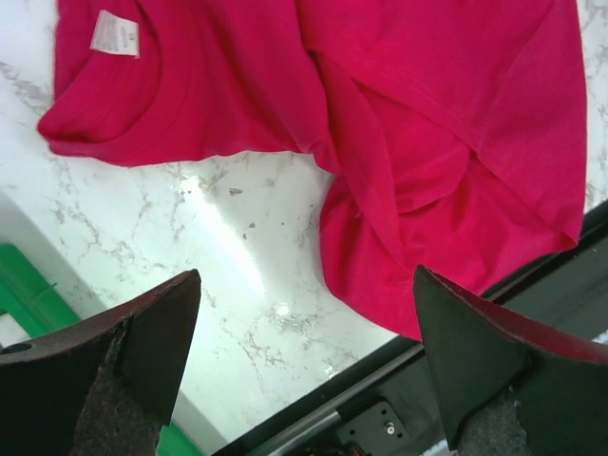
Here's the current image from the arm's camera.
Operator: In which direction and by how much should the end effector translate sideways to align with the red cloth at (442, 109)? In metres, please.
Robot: 0.108m to the right
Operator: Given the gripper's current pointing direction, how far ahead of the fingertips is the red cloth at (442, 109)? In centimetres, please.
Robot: 18.3cm
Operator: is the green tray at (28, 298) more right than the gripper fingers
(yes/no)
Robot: no
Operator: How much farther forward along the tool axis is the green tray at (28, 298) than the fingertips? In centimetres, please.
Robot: 4.7cm
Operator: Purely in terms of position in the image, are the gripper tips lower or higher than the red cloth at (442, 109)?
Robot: lower
